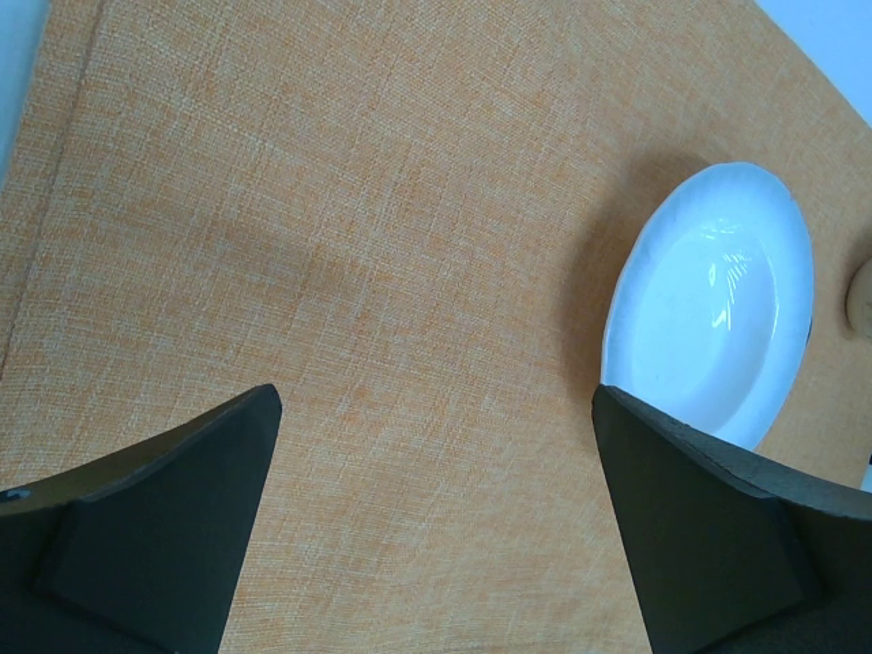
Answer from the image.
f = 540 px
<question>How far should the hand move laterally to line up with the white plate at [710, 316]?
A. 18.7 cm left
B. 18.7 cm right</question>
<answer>B</answer>
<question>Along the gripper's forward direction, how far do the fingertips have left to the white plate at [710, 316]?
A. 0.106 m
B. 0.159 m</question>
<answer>B</answer>
